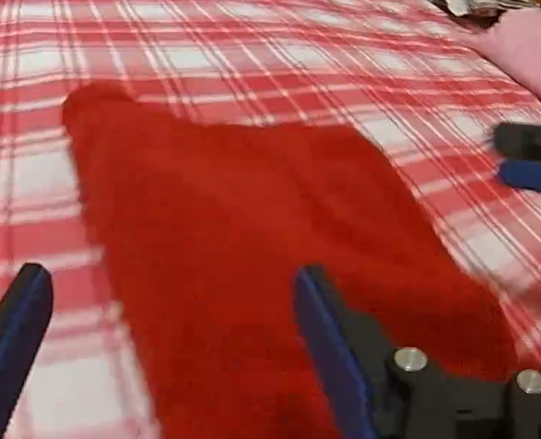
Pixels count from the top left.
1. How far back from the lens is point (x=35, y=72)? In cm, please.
About 36.0 cm
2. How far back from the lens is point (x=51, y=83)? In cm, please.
About 35.4 cm
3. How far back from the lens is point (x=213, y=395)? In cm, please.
About 17.9 cm
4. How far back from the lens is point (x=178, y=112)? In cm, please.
About 37.5 cm
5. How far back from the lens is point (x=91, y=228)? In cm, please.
About 25.6 cm
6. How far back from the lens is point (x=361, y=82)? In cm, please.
About 52.8 cm
